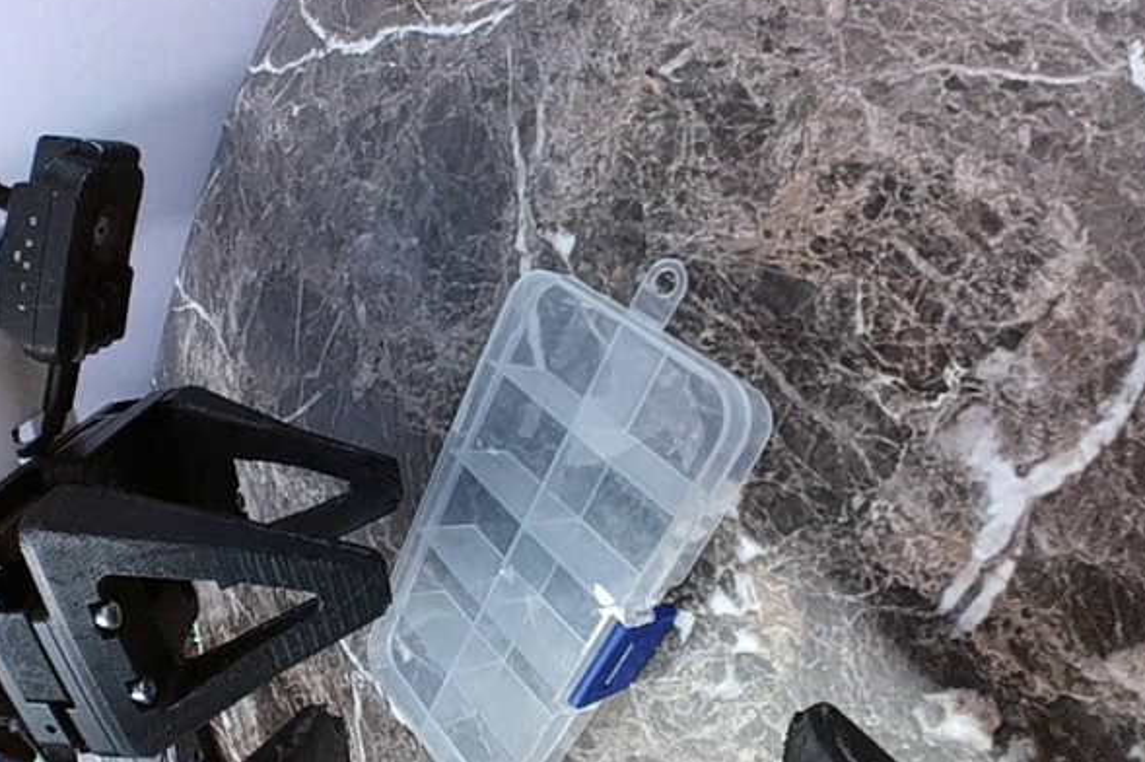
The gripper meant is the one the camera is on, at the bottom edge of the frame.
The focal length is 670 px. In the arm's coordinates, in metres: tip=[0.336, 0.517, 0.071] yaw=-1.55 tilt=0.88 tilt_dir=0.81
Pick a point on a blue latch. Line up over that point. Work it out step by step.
Blue latch: at (628, 648)
Going straight down, the gripper lands at: (725, 672)
Error right in the picture ~ -0.016 m
Error up in the picture ~ 0.006 m
Picture right, in the arm's axes = (cos(yaw), sin(yaw)) = (cos(-1.55), sin(-1.55)) = (0.021, -1.000)
Picture up, in the arm's axes = (-sin(yaw), cos(yaw)) = (1.000, 0.021)
Move = error right * picture right + error up * picture up = -0.016 * (0.021, -1.000) + 0.006 * (1.000, 0.021) = (0.006, 0.016) m
Target = tip + move = (0.336, 0.517) + (0.006, 0.016) = (0.342, 0.533) m
Distance to move = sqrt(0.006**2 + 0.016**2) = 0.017 m
Lined up to begin with (within 0.02 m)? 0.017 < 0.02, so yes
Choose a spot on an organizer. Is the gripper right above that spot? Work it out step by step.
Organizer: at (603, 446)
Going straight down, the gripper lands at: (725, 672)
Error right in the picture ~ -0.023 m
Error up in the picture ~ 0.049 m
Picture right, in the arm's axes = (cos(yaw), sin(yaw)) = (cos(-1.55), sin(-1.55)) = (0.021, -1.000)
Picture up, in the arm's axes = (-sin(yaw), cos(yaw)) = (1.000, 0.021)
Move = error right * picture right + error up * picture up = -0.023 * (0.021, -1.000) + 0.049 * (1.000, 0.021) = (0.049, 0.024) m
Target = tip + move = (0.336, 0.517) + (0.049, 0.024) = (0.385, 0.541) m
Distance to move = sqrt(0.049**2 + 0.024**2) = 0.055 m
Lined up (within 0.02 m)? 0.055 >= 0.02, so no
